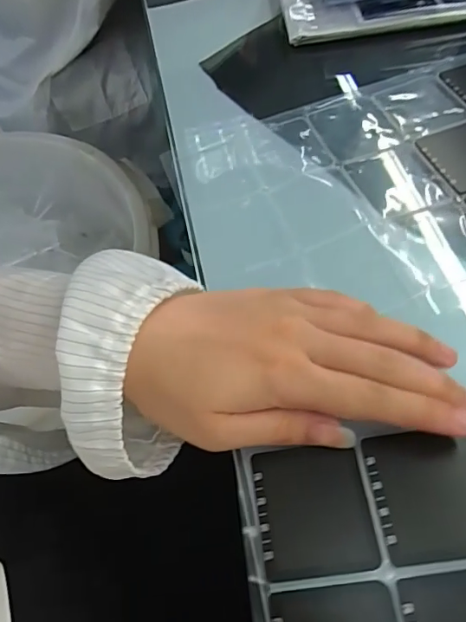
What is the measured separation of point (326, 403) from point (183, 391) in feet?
0.211

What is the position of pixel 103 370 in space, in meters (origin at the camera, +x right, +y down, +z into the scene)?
(-0.057, 0.027, 0.214)

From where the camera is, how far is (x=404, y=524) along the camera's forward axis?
0.686 ft

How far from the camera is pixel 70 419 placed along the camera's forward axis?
8.49 inches

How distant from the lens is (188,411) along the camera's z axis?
0.706ft

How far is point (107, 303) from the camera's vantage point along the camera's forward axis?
8.92 inches

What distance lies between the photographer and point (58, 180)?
0.739m

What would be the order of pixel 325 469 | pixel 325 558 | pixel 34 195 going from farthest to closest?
pixel 34 195
pixel 325 469
pixel 325 558

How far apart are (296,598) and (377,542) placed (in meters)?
0.041

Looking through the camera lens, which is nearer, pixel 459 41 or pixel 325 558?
pixel 325 558

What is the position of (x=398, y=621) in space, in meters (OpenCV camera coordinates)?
(0.066, 0.123, 0.189)

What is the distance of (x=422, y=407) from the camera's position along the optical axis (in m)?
0.213

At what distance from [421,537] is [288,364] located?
92mm

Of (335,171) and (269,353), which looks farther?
(335,171)

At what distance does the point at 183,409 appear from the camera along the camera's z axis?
0.216 meters

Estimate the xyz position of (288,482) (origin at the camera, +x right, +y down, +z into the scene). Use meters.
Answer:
(0.026, 0.080, 0.224)

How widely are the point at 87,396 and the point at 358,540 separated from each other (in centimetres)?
13.3

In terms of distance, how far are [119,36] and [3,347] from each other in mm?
656

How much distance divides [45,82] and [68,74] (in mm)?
40

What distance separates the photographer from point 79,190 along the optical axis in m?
0.731

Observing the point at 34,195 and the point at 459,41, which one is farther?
the point at 34,195

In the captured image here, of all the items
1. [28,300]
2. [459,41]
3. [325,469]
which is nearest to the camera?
[325,469]

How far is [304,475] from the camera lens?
0.738ft
